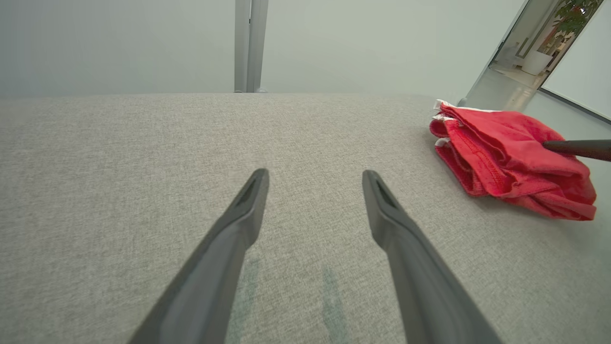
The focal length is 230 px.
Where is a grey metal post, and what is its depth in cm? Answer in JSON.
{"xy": [250, 45], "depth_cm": 57.2}
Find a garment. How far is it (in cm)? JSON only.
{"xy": [506, 158], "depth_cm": 22.3}
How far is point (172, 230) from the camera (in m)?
0.142
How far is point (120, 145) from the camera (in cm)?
19.1
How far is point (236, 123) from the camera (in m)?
0.254
